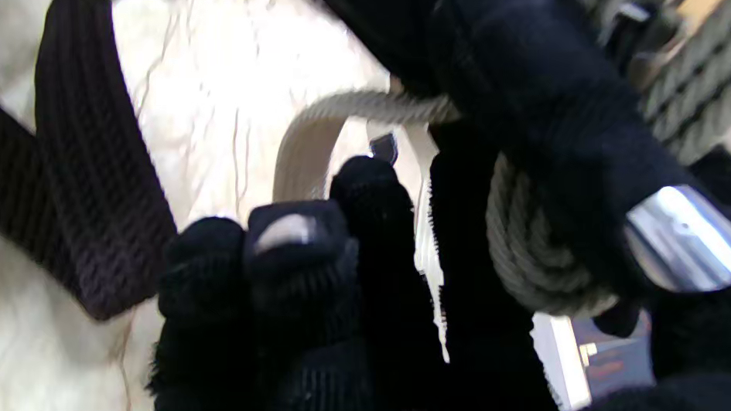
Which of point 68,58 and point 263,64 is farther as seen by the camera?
point 263,64

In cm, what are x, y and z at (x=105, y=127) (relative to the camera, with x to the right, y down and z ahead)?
(-8.7, -2.6, 15.0)

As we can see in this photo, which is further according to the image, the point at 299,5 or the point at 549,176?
the point at 299,5

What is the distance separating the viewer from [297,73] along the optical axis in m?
0.39

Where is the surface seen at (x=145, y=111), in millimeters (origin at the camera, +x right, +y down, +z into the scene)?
(-113, -49, 228)

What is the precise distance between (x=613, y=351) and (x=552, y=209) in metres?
0.39

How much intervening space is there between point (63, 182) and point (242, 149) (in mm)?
145

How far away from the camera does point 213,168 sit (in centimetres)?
25.7

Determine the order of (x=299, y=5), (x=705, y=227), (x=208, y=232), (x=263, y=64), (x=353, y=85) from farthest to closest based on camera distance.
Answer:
1. (x=353, y=85)
2. (x=299, y=5)
3. (x=263, y=64)
4. (x=208, y=232)
5. (x=705, y=227)

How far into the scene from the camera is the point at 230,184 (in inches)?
10.48

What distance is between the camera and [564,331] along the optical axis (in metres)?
0.42

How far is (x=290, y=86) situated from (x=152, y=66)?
5.59 inches

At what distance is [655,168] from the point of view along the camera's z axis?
6.0 cm

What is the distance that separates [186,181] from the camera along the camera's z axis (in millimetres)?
236

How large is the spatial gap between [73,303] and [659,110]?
198 millimetres

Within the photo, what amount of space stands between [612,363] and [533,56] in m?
0.40

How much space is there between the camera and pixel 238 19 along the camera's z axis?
33.4 cm

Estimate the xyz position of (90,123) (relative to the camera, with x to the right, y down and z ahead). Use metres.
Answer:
(-0.092, -0.028, 0.150)

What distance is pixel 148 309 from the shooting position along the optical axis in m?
0.19

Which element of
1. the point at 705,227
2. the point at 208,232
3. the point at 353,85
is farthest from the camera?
the point at 353,85

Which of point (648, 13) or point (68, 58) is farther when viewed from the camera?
point (68, 58)

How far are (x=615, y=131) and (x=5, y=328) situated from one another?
187 millimetres

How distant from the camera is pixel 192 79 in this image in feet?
0.88
